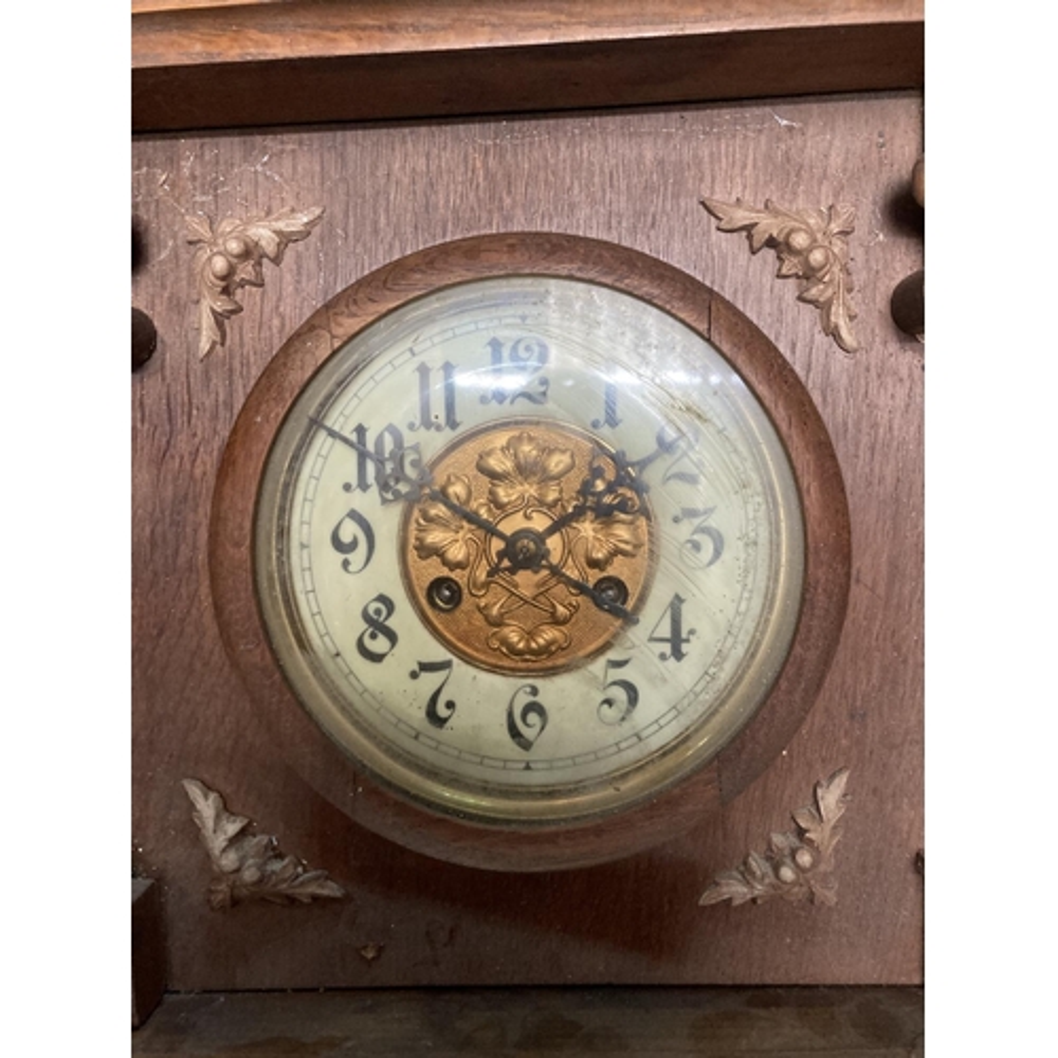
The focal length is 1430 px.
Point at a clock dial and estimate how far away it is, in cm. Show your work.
Position in the image: (530, 549)
Endpoints: (322, 367), (737, 731)
Apparent size = √((737 - 322)² + (731 - 367)²) = 552 px
True size ≈ 17.0 cm
Distance = focal length · true size / apparent size = 1430 · 17.0 / 552 = 44.0 cm
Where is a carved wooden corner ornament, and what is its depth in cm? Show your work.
Position in the image: (250, 860)
Endpoints: (185, 788), (307, 902)
Apparent size = √((307 - 185)² + (902 - 788)²) = 167 px
True size ≈ 5.2 cm
Distance = focal length · true size / apparent size = 1430 · 5.2 / 167 = 44.5 cm
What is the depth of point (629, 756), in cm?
43.7
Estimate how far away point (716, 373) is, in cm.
43.9
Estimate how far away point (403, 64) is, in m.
0.413
